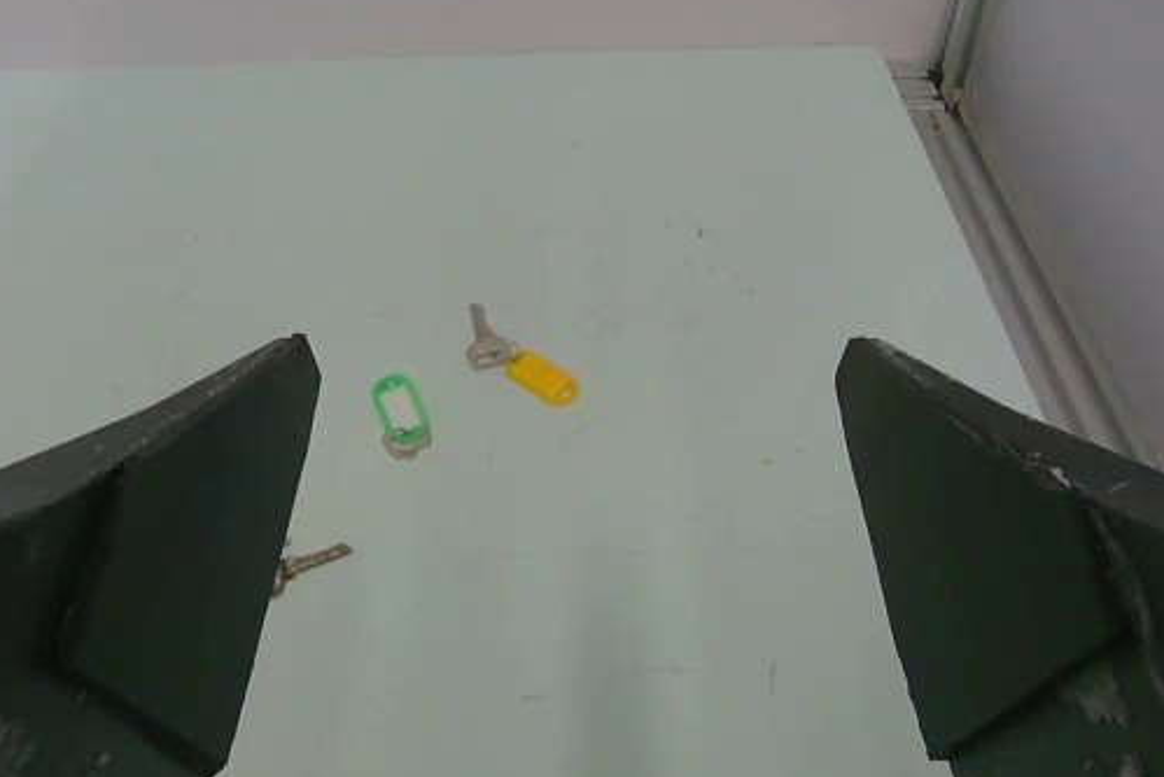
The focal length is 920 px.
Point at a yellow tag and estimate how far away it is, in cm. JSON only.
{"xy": [558, 388], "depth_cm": 50.8}
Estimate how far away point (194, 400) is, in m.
0.114
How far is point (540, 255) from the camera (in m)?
0.592
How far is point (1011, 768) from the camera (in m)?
0.092
